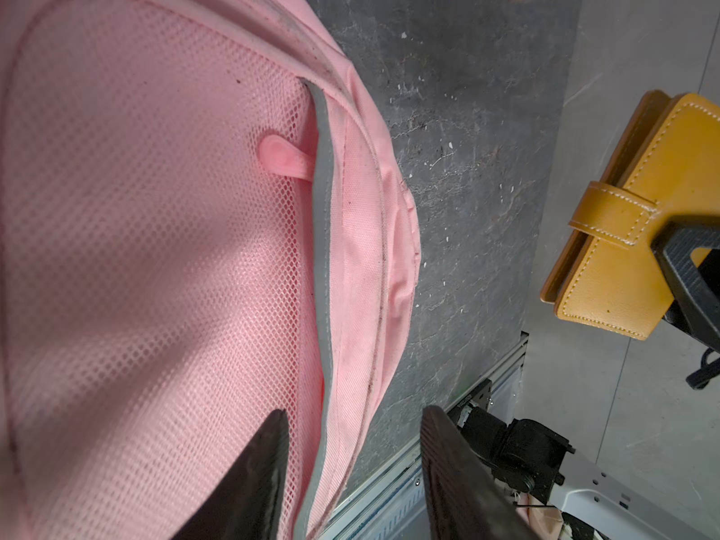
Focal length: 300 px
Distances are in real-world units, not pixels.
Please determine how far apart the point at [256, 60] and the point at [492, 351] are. Close to 61.2 cm.
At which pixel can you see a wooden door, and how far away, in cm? This image doesn't seem to have a wooden door in it.
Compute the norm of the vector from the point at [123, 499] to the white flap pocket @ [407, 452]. I can't tell, because I don't see any white flap pocket.
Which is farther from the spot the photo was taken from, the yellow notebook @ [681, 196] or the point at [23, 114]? The more distant is the yellow notebook @ [681, 196].
